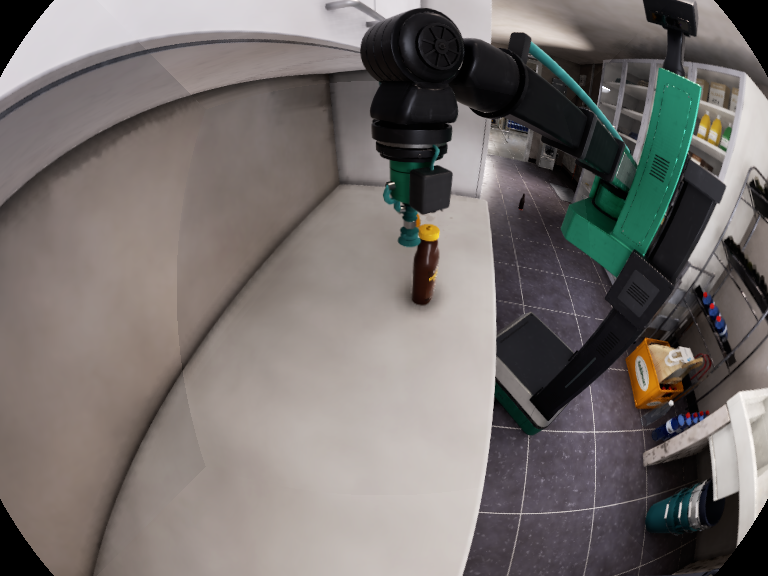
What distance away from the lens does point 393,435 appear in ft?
1.18

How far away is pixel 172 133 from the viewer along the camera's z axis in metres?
0.31

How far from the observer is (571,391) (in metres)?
0.76

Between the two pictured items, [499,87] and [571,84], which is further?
[571,84]

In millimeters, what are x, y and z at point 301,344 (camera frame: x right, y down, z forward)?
(-159, 109, 485)

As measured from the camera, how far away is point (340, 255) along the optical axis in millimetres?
681

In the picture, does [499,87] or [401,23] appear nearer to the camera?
[401,23]

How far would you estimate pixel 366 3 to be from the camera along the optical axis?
0.733 ft

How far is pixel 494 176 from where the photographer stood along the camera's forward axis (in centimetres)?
356.1

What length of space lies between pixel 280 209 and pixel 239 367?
1.528 feet

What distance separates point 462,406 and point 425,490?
14.9cm

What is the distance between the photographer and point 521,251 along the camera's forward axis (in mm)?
2175

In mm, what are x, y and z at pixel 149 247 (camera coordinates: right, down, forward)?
(-412, -71, 331)

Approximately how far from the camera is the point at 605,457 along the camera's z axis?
87.6 centimetres

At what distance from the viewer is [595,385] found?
47.51 inches

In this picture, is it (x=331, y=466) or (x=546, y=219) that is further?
(x=546, y=219)

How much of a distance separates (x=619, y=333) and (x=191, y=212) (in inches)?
43.56

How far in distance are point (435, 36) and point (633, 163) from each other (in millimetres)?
659

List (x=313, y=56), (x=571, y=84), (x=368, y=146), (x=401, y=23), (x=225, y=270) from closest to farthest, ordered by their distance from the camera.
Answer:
(x=401, y=23) < (x=571, y=84) < (x=313, y=56) < (x=225, y=270) < (x=368, y=146)

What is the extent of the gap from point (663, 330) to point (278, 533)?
104.21 inches

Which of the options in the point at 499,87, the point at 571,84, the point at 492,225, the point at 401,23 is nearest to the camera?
the point at 401,23

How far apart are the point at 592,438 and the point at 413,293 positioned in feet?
4.77

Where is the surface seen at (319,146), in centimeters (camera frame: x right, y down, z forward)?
(-22.8, -50.1, 82.4)
